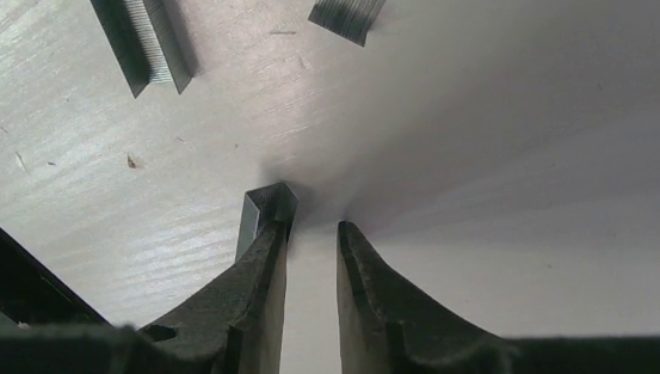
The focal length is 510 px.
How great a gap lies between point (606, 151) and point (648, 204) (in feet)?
0.068

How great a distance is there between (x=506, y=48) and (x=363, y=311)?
0.063 metres

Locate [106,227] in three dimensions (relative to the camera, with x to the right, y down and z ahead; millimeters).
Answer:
(-74, 13, 167)

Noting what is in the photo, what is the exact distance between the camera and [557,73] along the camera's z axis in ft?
0.359

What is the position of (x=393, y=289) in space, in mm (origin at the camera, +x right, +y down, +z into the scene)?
(11, 18, 94)

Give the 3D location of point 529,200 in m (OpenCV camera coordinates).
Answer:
(0.051, 0.003, 0.132)

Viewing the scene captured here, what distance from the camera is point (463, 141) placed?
0.124m

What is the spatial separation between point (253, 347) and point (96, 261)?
13.1cm

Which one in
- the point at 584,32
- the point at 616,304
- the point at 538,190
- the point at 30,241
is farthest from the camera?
the point at 30,241

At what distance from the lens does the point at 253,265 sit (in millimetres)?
105

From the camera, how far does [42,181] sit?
158mm

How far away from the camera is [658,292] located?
0.146 m

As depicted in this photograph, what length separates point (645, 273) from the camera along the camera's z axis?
0.142 meters

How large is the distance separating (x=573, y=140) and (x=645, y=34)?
0.027 meters

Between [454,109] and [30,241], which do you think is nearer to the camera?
[454,109]

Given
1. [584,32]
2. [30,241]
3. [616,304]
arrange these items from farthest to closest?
[30,241]
[616,304]
[584,32]

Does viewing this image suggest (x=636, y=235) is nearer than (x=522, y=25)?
No

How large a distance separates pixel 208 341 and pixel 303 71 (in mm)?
69

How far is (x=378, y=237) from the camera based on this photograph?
149 mm

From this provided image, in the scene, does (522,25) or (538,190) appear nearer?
(522,25)

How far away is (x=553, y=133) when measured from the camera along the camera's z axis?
11.9 cm

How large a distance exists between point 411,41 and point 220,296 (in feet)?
0.215

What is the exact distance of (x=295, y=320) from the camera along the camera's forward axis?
183 millimetres
